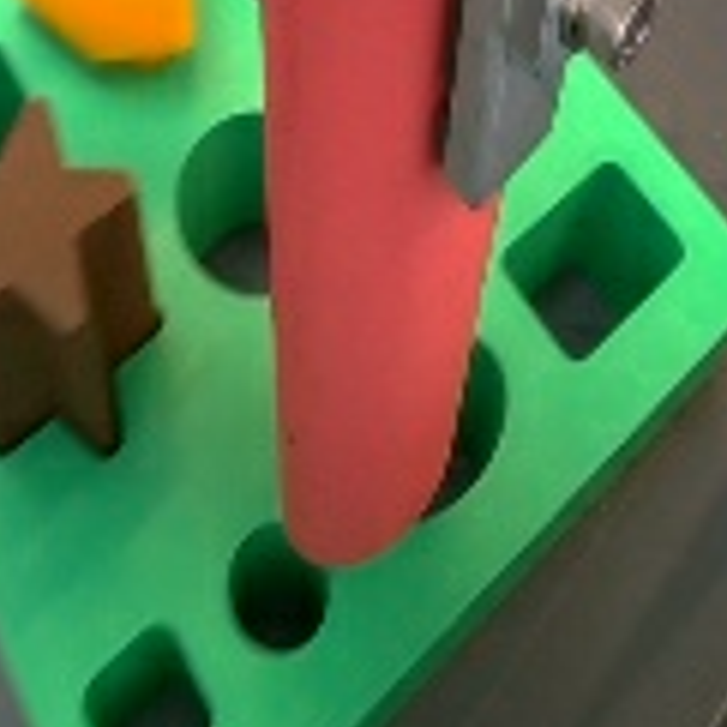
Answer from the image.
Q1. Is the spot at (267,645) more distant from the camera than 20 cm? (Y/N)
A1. Y

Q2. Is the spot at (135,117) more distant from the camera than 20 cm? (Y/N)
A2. Y

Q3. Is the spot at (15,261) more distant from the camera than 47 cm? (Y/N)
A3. N

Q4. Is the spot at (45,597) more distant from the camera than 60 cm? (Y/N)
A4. N

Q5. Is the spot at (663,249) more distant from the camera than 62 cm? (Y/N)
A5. N

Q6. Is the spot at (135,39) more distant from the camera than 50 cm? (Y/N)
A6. N

